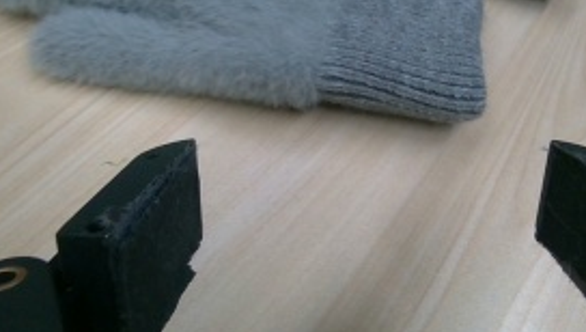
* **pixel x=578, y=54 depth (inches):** 8.1
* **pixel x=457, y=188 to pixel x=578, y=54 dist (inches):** 4.0
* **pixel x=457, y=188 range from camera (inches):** 6.7
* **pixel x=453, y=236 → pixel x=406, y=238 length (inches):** 0.7
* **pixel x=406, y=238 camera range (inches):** 6.3
